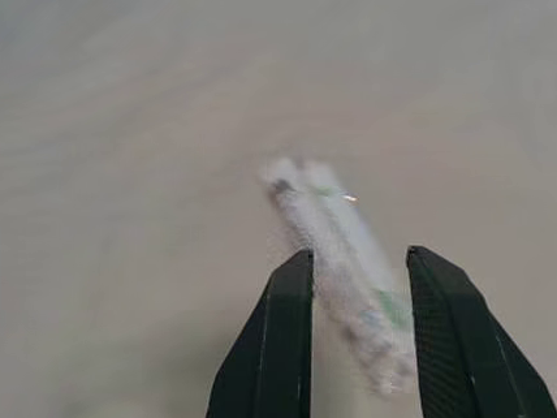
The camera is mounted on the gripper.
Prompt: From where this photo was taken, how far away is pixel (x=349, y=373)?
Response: 24.6 centimeters.

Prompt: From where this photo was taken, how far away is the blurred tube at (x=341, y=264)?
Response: 26.2 centimeters.

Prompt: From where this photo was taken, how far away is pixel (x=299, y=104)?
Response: 33.9 centimeters.

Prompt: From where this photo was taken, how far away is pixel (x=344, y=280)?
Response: 25.7 centimeters.

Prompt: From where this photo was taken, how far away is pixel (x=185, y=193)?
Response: 31.9 centimeters.

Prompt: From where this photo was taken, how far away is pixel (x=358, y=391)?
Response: 24.1 centimeters.

